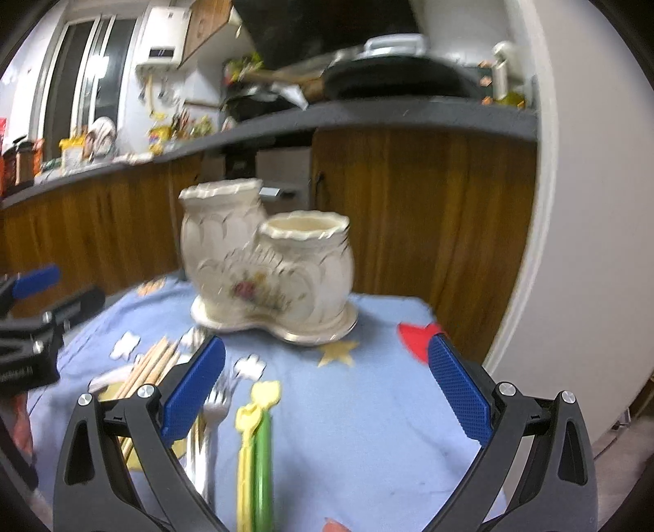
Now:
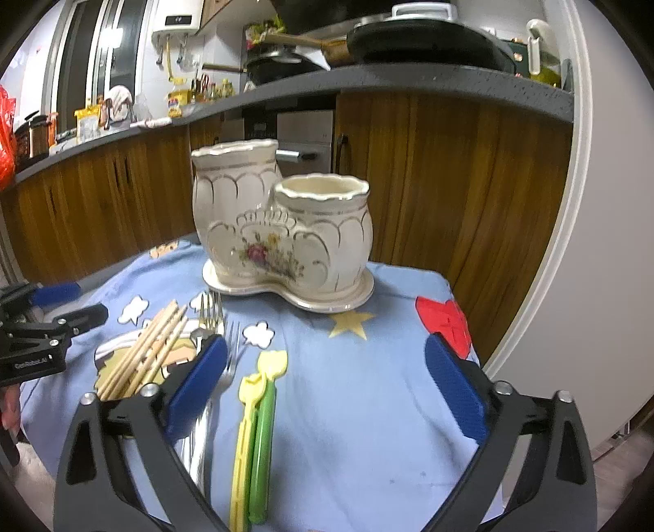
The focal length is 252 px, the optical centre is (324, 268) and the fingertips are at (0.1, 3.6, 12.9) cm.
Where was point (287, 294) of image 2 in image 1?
[275, 329]
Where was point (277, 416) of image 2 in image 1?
[275, 441]
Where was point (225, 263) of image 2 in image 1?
[215, 300]
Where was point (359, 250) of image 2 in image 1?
[341, 283]
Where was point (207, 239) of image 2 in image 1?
[197, 277]
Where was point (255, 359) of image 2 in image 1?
[248, 390]
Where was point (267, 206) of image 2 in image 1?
[253, 245]
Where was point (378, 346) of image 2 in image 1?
[365, 371]
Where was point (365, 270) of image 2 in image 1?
[348, 302]
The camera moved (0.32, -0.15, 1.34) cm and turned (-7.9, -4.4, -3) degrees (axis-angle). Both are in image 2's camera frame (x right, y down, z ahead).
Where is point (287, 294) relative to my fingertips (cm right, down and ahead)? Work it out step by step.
Same point in image 1: (275, 329)
Lens distortion: small
Corrected for the turn = (275, 329) rotated by (7.9, 4.4, 3) degrees = (294, 291)
Disparity in x = 294 - 287 = 7 px, too small to triangulate
Depth ~ 22.9 cm
Right of the camera = (x - centre x) * depth / focal length = (287 - 324) * 22.9 / 252 = -3.4 cm
Down from the camera = (y - centre y) * depth / focal length = (294 - 268) * 22.9 / 252 = 2.4 cm
From the fingertips = (right, down, depth) - fingertips = (-3.4, 2.4, 22.9) - (0.1, 3.6, 12.9) = (-3.5, -1.2, 10.0) cm
If I closed now, would that point be between the fingertips? no
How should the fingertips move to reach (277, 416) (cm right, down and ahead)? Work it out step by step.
Same point in image 1: (275, 441)
Lens distortion: too large to triangulate
Depth ~ 15.0 cm
Right of the camera ~ -3.2 cm
Down from the camera ~ 10.1 cm
From the fingertips = (right, down, depth) - fingertips = (-3.2, 10.1, 15.0) - (0.1, 3.6, 12.9) = (-3.3, 6.5, 2.1) cm
If I closed now, would that point be between the fingertips? no
